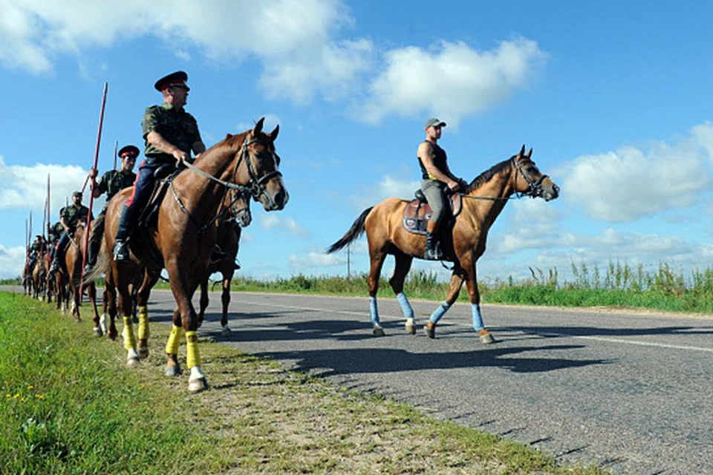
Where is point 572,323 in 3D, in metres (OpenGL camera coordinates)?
(4.00, -1.60, -10.76)

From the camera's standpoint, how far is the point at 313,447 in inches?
135

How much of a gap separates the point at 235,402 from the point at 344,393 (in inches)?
35.4

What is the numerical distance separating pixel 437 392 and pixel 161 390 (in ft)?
7.76

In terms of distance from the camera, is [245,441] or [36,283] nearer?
[245,441]

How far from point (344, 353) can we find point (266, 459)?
3.97 m

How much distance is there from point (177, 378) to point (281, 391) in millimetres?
1288

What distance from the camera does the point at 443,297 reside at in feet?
67.4

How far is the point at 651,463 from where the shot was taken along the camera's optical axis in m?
3.19

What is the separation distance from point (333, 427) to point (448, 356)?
334 centimetres

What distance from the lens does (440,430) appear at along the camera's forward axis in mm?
3695

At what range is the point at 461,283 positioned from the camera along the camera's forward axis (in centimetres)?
891

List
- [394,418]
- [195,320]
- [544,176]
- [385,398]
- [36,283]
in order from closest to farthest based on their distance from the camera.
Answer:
[394,418]
[385,398]
[195,320]
[544,176]
[36,283]

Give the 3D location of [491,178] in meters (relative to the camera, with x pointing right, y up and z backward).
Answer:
(2.13, 0.94, -9.23)

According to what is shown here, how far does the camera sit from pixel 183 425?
384cm

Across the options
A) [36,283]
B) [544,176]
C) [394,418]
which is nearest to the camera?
[394,418]

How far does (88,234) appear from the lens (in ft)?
31.3

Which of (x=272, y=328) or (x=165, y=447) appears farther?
(x=272, y=328)

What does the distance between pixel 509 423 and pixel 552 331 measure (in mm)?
5778

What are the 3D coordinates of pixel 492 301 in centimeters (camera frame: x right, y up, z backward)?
(446, -210, -1908)

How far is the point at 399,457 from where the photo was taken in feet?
10.6

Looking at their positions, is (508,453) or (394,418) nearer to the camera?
(508,453)

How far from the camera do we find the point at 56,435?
3.36 meters
